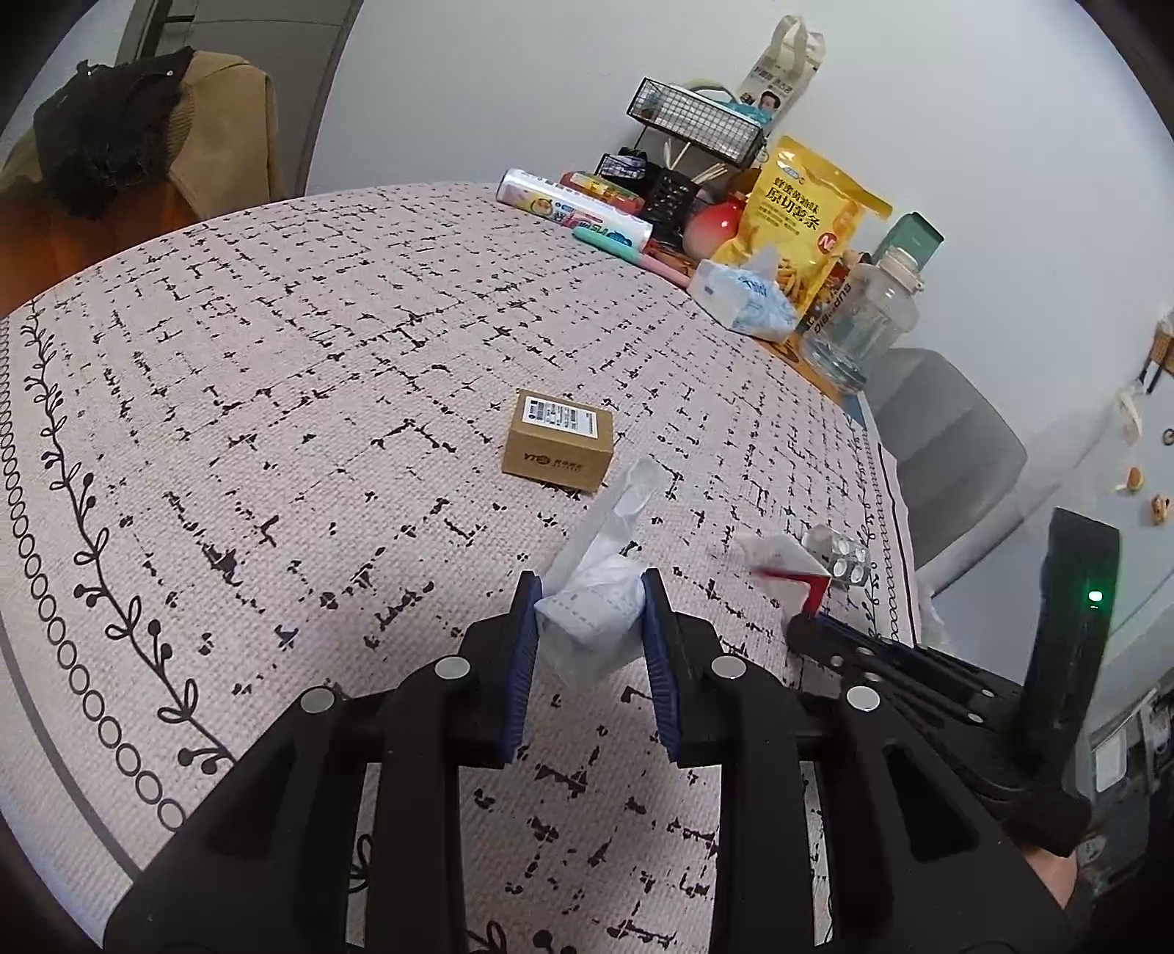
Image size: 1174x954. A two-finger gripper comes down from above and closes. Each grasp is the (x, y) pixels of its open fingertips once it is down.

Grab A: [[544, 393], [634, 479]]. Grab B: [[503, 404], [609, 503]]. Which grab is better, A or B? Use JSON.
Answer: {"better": "B", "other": "slips"}

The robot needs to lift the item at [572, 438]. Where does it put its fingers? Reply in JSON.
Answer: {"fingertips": [[504, 408], [601, 503]]}

